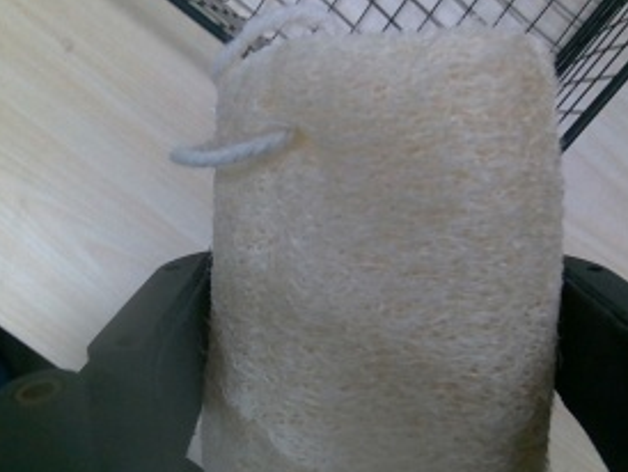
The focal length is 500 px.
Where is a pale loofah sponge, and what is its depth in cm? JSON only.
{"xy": [388, 276], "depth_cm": 6.9}
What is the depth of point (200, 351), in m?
0.09
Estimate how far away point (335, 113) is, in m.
0.07
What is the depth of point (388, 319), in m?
0.07
